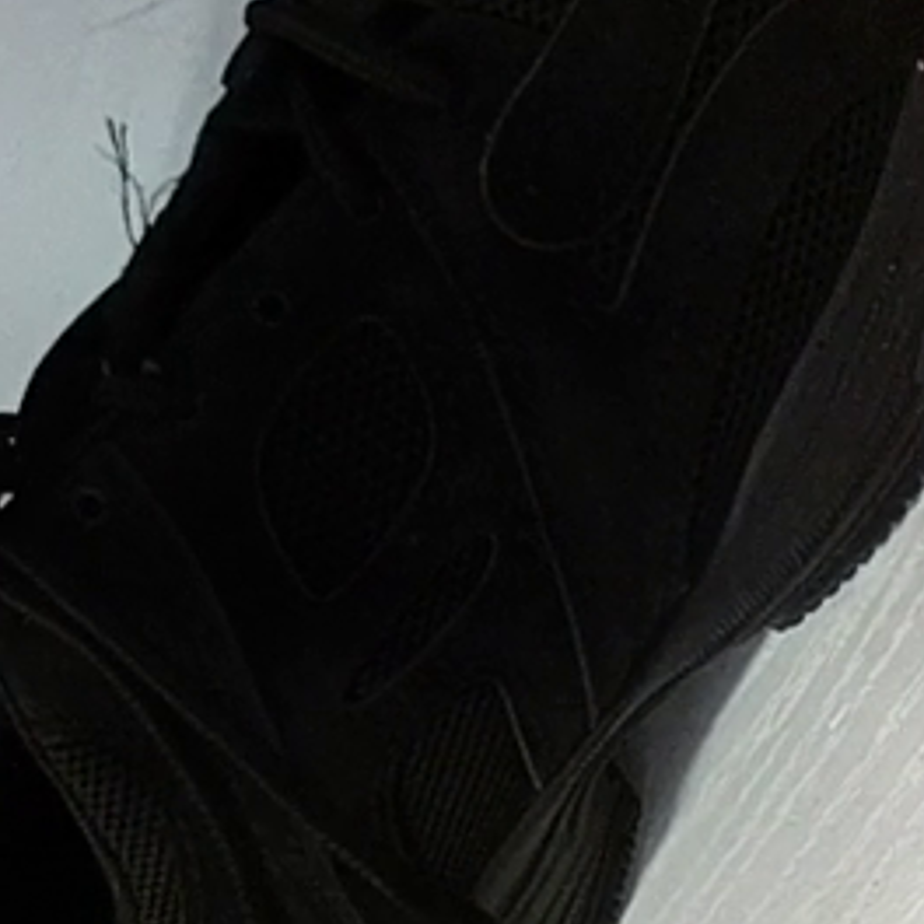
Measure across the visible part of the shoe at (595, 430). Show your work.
Real size ≈ 10.8 cm
Endpoints: (119, 283), (895, 523)
Size in pixels = √((895 − 119)² + (523 − 283)²) = 812 px
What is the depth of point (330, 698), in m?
0.137
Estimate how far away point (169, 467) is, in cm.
13.4
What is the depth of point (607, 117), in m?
0.125
